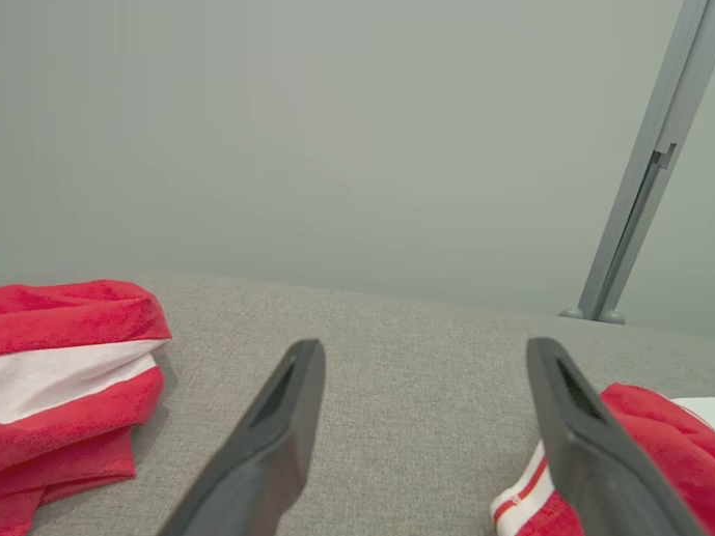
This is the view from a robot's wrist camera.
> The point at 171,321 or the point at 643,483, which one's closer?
The point at 643,483
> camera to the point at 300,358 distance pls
Around 9.7 cm
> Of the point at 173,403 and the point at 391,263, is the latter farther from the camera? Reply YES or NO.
YES
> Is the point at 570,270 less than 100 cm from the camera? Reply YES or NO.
YES
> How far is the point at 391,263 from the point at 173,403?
Around 47.7 cm
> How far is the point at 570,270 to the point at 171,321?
Around 56.0 cm
